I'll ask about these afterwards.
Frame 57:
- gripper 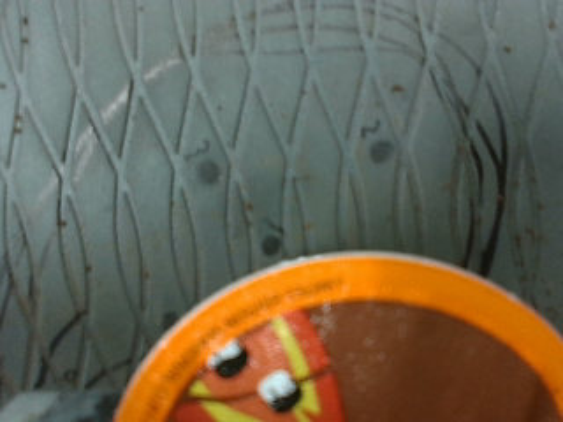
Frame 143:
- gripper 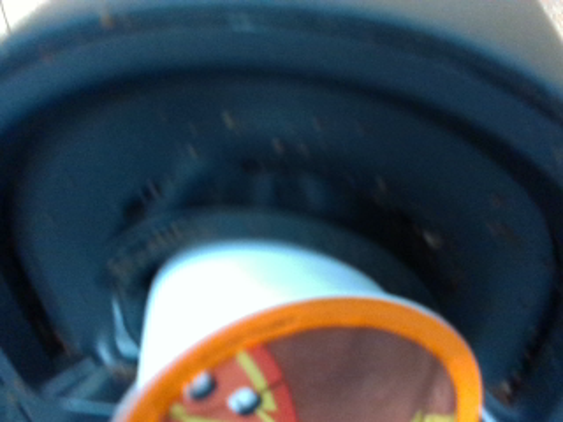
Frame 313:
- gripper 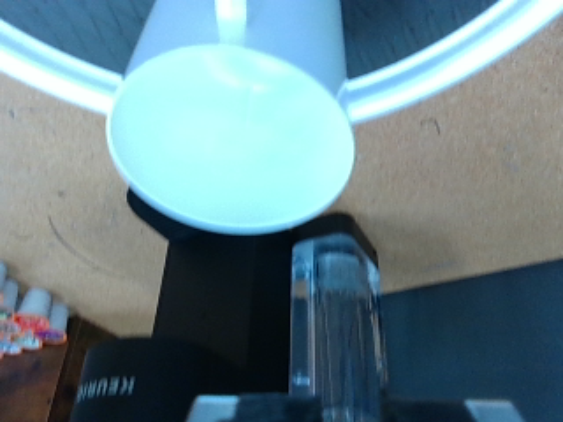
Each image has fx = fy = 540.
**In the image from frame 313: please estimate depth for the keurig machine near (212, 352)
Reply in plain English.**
The keurig machine near (212, 352) is at a depth of 443 mm.

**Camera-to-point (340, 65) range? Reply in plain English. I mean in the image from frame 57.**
Relative to the camera, point (340, 65) sits at a depth of 91 mm.

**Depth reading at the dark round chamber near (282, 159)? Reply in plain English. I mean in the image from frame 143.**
The camera sees the dark round chamber near (282, 159) at a depth of 76 mm.

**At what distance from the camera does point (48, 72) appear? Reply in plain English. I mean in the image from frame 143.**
Point (48, 72) has a depth from the camera of 61 mm.

